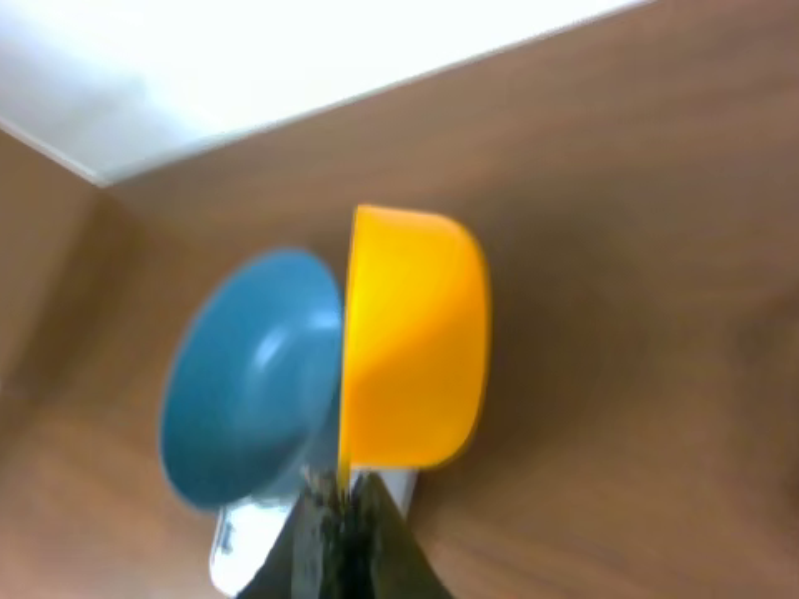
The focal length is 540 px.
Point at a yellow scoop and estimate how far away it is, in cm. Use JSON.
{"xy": [415, 330], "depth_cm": 9.5}
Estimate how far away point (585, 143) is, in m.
0.371
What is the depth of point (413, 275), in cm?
9.8
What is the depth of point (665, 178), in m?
0.323
